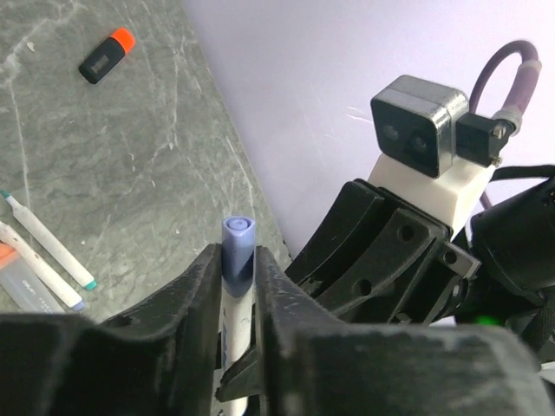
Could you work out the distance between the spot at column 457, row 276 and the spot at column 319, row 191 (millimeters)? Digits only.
543

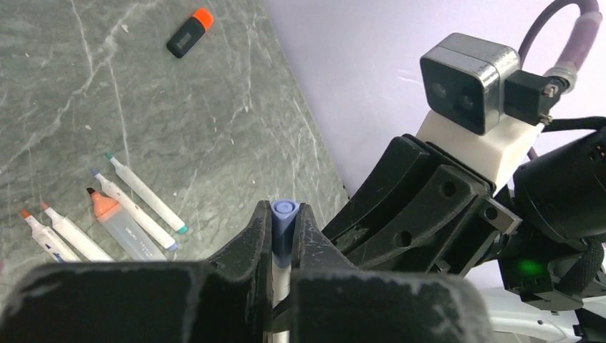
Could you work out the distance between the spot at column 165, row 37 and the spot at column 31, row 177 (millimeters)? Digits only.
243

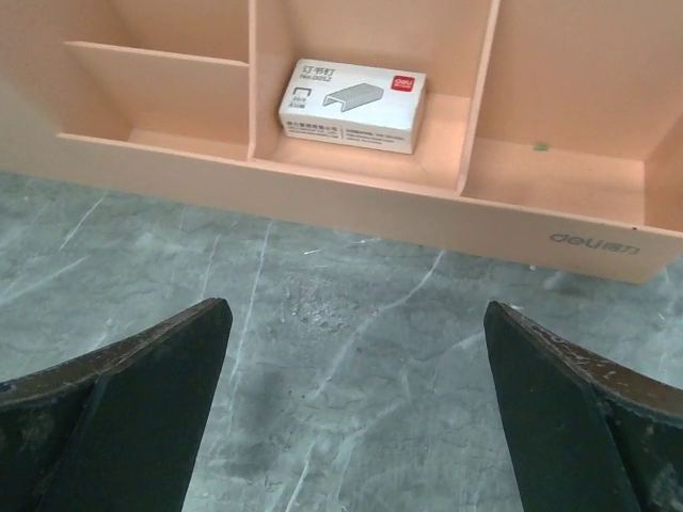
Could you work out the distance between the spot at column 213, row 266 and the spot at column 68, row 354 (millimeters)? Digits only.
68

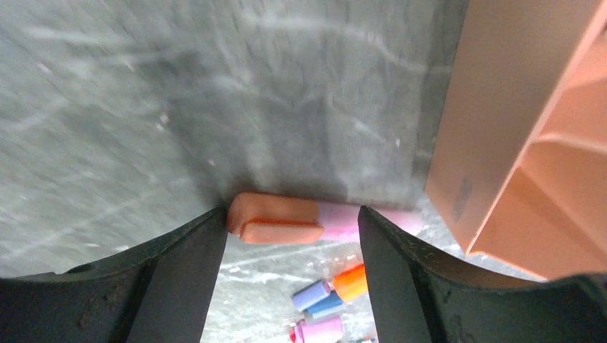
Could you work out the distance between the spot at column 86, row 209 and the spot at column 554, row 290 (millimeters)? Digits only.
150

